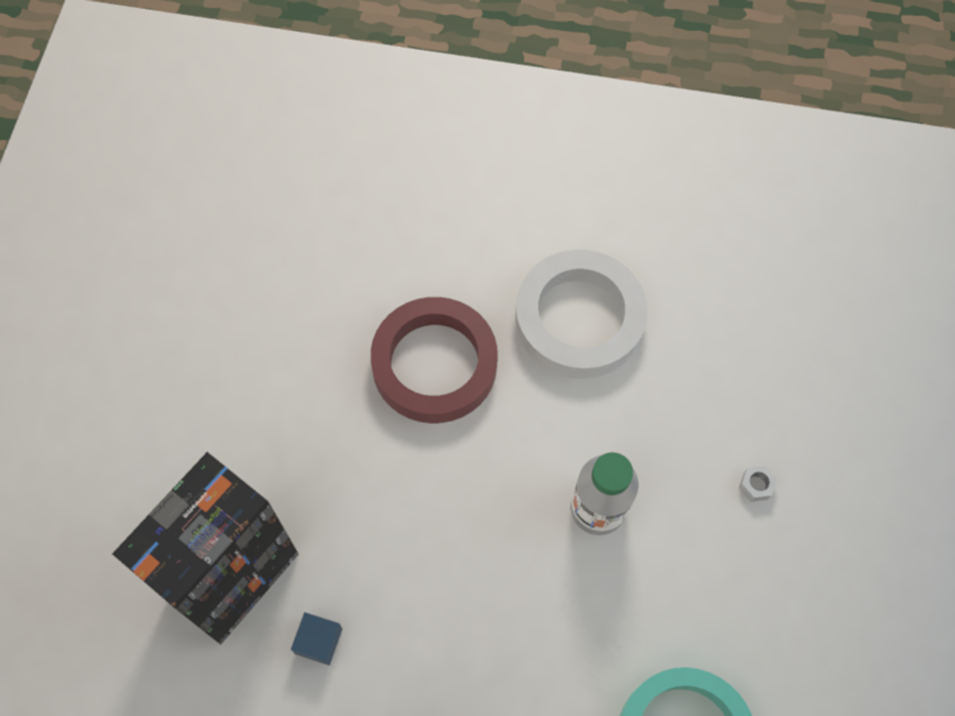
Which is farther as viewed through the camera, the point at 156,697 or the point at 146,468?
the point at 146,468

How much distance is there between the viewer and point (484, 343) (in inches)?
37.94

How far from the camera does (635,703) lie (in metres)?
0.849

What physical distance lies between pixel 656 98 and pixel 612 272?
211 millimetres

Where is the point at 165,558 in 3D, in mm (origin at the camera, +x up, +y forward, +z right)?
(-134, 753, -208)

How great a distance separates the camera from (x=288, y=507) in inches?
36.61

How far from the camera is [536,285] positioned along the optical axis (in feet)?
3.234

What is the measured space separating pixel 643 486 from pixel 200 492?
0.369m

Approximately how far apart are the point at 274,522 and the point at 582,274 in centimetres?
36.4

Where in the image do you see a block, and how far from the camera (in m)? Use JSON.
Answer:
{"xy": [316, 638], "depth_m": 0.863}

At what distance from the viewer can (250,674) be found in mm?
877

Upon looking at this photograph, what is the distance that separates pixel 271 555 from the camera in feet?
2.793

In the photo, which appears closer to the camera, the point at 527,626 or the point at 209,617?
the point at 209,617

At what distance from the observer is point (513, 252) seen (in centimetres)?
102.6

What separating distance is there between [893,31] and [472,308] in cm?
136.5

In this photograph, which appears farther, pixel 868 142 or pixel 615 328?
pixel 868 142

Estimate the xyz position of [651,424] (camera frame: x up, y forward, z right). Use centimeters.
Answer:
(-5.6, 96.2, 14.8)

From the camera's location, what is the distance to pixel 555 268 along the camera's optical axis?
3.256ft
